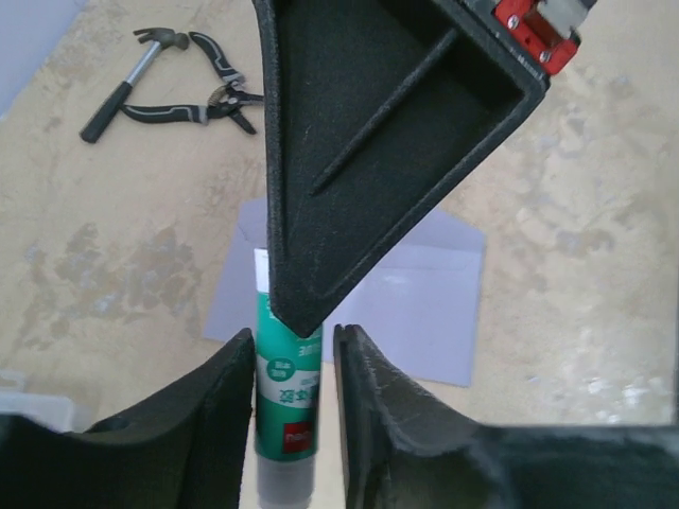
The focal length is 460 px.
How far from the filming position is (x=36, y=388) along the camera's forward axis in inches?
14.72

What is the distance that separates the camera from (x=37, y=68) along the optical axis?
539mm

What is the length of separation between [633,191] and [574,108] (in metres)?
0.100

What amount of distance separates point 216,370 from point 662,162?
18.03 inches

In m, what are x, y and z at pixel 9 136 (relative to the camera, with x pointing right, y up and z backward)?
(-0.371, 0.133, -0.497)

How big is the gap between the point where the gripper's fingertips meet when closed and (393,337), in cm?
22.8

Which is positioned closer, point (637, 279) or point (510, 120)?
point (510, 120)

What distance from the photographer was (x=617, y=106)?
0.444 metres

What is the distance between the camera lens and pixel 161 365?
0.373 metres

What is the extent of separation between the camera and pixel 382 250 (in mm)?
112

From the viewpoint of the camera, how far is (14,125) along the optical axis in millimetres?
503

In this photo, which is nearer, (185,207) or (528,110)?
(528,110)

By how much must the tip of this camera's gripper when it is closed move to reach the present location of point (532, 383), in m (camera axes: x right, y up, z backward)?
(0.157, -0.072, -0.198)

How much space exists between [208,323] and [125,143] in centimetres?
23.1

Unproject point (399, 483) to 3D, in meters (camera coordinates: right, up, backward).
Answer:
(0.009, -0.033, -0.066)

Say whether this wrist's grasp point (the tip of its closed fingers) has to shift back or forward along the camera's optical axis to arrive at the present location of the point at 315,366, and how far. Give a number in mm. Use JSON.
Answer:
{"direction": "back", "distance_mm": 22}

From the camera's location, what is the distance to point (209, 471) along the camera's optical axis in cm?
8.4

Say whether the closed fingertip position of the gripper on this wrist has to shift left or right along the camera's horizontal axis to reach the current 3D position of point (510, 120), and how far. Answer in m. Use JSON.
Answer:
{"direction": "right", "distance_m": 0.049}

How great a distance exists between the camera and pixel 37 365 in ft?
1.254

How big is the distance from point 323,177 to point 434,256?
29.6 cm

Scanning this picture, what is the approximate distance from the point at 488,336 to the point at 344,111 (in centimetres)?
29.9

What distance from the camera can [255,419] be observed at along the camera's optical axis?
129 mm

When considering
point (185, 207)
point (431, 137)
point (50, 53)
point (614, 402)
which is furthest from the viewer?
point (50, 53)

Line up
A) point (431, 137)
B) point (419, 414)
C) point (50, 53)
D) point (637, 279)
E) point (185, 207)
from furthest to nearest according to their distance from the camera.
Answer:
1. point (50, 53)
2. point (185, 207)
3. point (637, 279)
4. point (431, 137)
5. point (419, 414)

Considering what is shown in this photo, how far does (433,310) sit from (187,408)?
308 mm

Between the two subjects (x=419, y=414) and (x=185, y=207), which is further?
(x=185, y=207)

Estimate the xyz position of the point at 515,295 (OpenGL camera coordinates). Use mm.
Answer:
(143, -33, -375)
